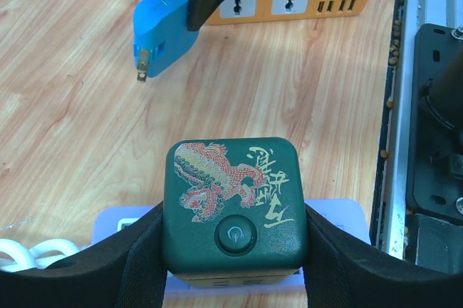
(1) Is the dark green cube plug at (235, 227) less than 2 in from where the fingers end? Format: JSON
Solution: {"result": true}
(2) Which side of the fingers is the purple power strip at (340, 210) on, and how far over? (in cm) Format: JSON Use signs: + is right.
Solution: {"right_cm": 5.9}
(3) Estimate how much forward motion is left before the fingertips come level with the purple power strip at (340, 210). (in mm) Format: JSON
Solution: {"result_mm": 17}
